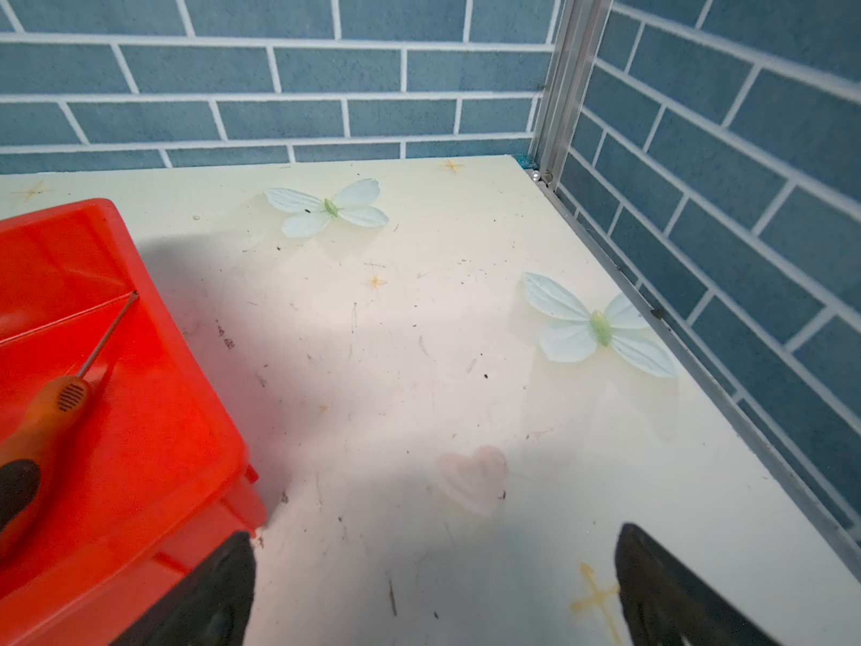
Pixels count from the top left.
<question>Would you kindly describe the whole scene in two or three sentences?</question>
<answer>A pale, glossy surface with scuff marks, pale butterflies and a faint pink heart fills most of the view, and blue walls with a white brick pattern meet at a corner behind it. On the left is a red plastic bin with an orange and black screwdriver inside. Two dark, blurry gripper fingers show at the bottom edge.</answer>
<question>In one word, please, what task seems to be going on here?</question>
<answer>Sorting</answer>
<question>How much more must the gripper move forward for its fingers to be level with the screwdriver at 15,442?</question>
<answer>5.3 cm.</answer>
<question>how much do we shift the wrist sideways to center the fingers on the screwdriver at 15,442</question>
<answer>Left 16.5 cm.</answer>
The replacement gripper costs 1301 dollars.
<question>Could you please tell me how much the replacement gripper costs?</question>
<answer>It costs 1301 dollars.</answer>
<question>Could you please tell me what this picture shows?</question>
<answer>A red plastic bin holding an orange and black screwdriver sits on a scuffed white surface decorated with butterflies, with blue brick-patterned walls behind it.</answer>
